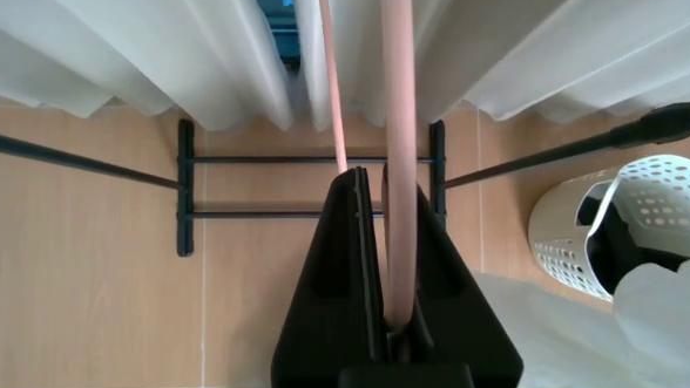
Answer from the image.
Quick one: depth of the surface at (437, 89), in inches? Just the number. 37.3
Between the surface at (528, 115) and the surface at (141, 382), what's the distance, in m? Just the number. 1.397
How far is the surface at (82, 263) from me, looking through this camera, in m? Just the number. 1.091
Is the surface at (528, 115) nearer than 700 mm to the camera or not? no
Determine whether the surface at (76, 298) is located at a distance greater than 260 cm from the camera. no
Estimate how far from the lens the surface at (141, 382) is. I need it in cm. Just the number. 107.3
